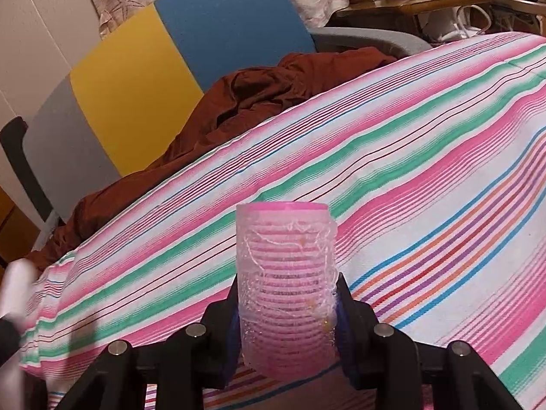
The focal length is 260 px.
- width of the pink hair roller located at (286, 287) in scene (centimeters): 4
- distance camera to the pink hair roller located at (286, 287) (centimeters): 9
